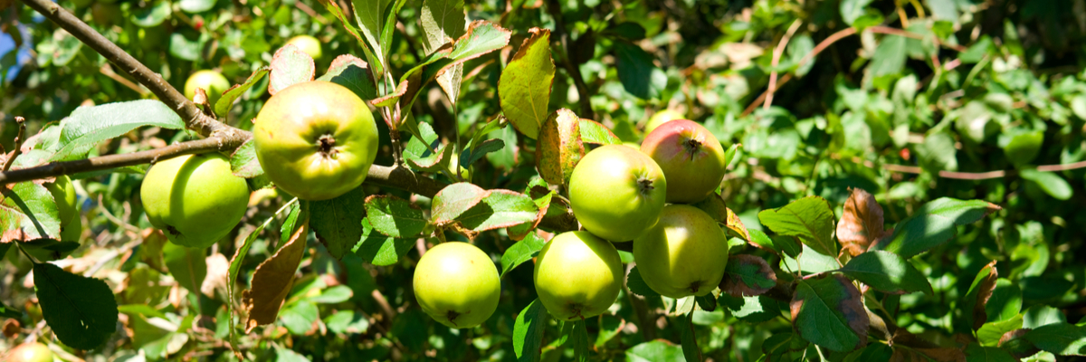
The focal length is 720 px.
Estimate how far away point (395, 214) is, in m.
0.442
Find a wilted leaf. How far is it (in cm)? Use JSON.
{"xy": [273, 281], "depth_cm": 40.5}
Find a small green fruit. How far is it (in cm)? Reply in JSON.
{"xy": [195, 198], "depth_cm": 41.0}
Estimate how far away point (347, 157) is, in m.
0.384
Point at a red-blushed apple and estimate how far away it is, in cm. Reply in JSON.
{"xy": [617, 193], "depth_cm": 38.9}
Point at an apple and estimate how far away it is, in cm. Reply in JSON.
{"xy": [315, 139], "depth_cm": 37.6}
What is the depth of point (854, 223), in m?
0.540
